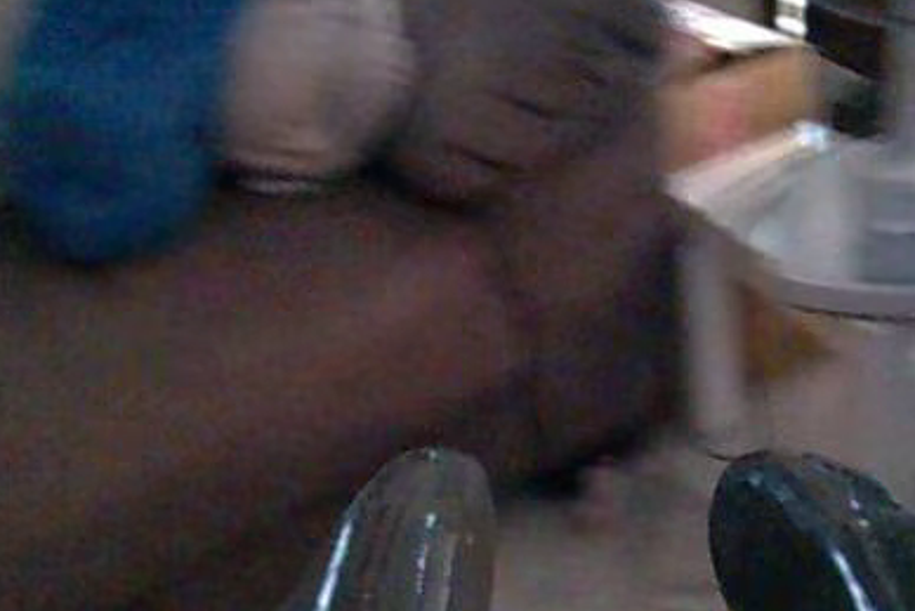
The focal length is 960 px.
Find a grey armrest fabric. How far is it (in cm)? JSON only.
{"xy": [541, 46], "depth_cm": 82.2}
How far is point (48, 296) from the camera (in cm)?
83.5
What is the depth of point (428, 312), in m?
0.860
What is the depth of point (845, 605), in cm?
7.0
